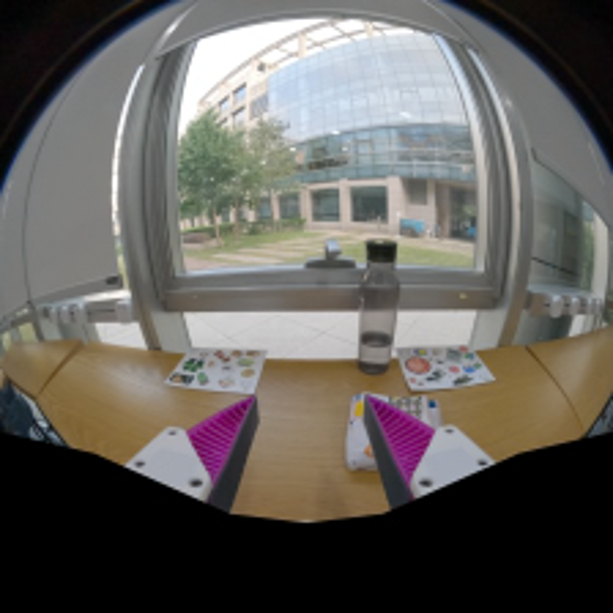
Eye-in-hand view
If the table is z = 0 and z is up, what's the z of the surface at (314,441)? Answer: ~0.0 centimetres.
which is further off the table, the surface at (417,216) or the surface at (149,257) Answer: The surface at (417,216).
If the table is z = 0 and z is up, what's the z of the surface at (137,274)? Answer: ~21.2 centimetres.
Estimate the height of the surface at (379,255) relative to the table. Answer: ~23.1 centimetres.
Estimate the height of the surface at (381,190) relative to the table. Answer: ~35.2 centimetres.
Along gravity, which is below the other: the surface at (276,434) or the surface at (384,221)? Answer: The surface at (276,434).
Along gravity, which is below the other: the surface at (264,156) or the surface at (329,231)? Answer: The surface at (329,231).
